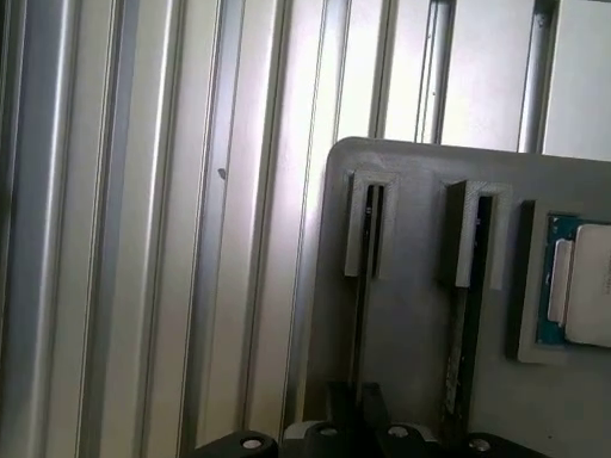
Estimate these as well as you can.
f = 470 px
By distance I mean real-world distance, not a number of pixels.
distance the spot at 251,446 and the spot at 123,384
10.3 cm.
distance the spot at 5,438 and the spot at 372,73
20.2 cm.
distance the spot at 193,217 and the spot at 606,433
17.7 cm.
